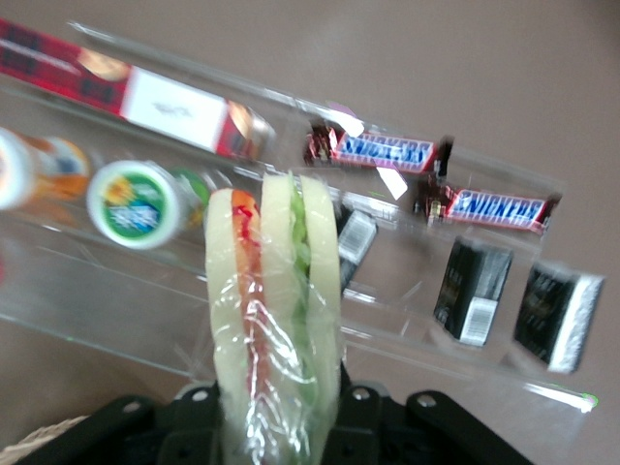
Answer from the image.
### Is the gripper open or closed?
Partly open, gripping an item

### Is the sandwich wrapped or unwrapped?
Wrapped in clear plastic

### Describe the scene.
A black gripper holds a sandwich in clear wrapping in front of clear plastic shelves. The shelves hold two Snickers bars, a long red plaid package, several small black packages and two containers, one with a green label and one orange. The background is a plain brownish-grey surface.

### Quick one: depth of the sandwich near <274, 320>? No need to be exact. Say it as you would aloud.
five inches

